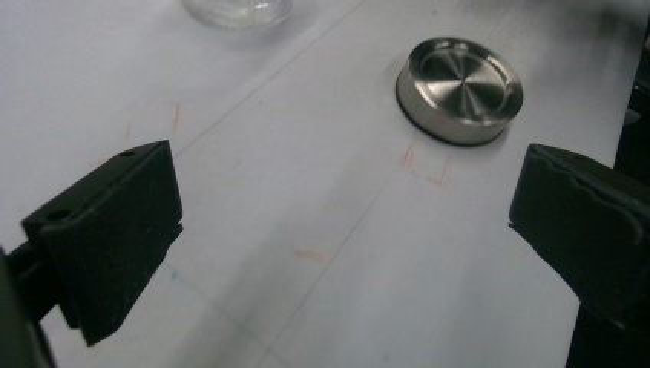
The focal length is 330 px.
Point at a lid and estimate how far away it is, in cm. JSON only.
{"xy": [460, 91], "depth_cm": 19.2}
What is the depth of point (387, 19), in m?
0.244
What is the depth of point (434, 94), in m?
0.187
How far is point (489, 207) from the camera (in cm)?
17.7
